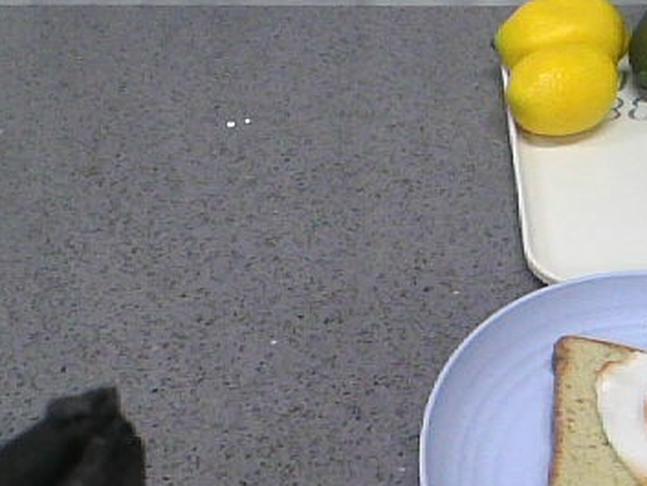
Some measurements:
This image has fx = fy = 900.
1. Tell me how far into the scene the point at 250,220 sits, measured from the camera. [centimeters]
~53.2 cm
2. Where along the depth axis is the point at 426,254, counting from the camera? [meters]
~0.497 m
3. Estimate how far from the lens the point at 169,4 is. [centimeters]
~75.8 cm
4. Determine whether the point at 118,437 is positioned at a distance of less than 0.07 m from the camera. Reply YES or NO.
NO
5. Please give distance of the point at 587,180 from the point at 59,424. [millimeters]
~484 mm
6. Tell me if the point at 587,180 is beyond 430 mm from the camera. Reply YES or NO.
YES
